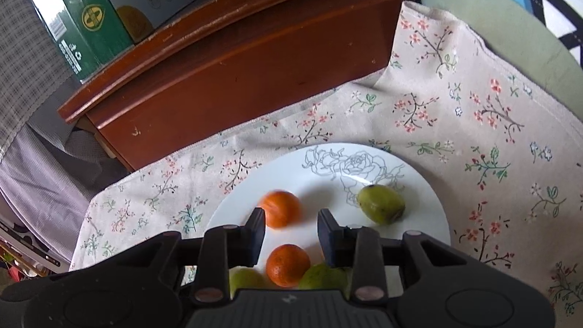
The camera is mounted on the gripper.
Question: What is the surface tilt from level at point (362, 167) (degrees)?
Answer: 10

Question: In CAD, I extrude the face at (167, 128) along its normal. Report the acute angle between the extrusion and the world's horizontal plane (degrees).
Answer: 1

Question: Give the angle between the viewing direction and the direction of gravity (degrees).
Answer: 44

